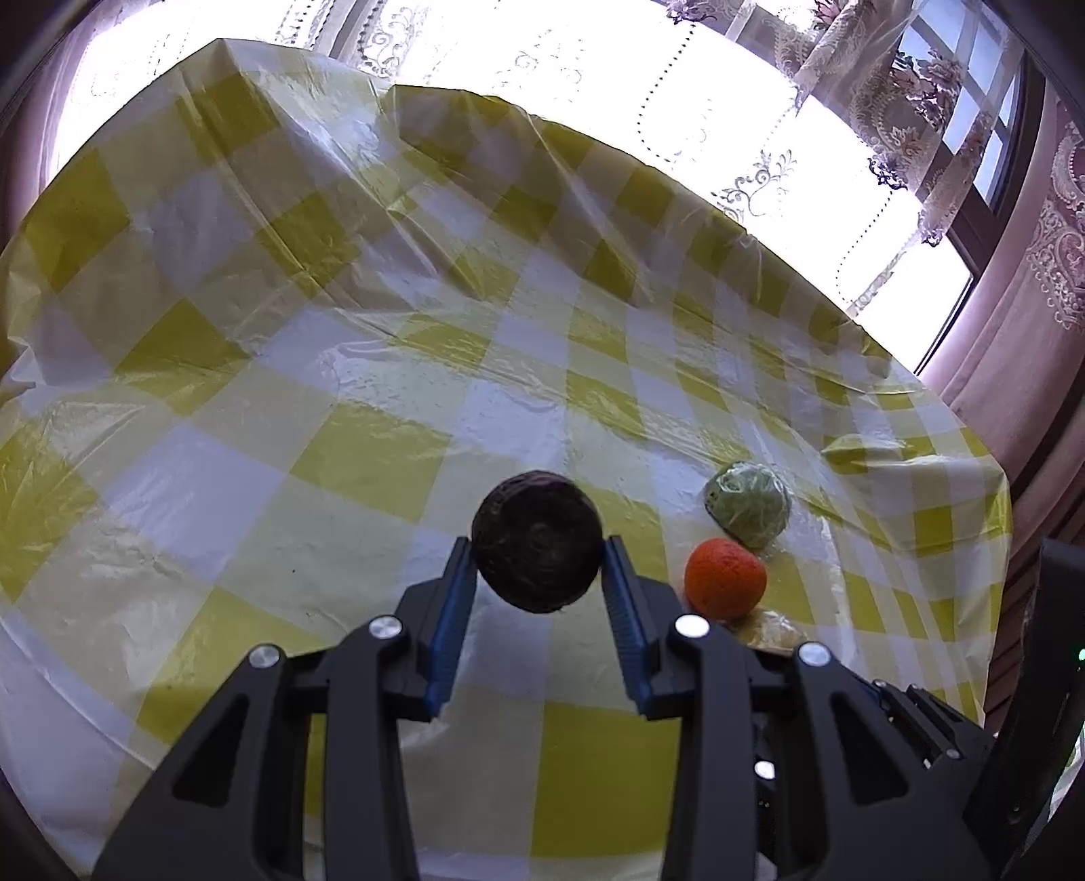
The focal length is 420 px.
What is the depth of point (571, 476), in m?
0.209
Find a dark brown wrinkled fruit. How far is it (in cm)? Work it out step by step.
Pixel: (536, 530)
Opposite edges: (489, 493), (586, 589)
Size in pixels = sqrt((586 - 489)^2 + (589 - 493)^2) = 136 px
True size: about 3.8 cm
Depth = focal length * true size / size in pixels = 420 * 3.8 / 136 = 11.7 cm
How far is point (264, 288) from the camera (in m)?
0.183
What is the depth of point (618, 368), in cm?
33.1
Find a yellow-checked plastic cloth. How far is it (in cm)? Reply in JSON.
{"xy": [303, 304], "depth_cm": 20.3}
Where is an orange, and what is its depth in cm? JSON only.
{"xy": [725, 576], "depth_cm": 15.8}
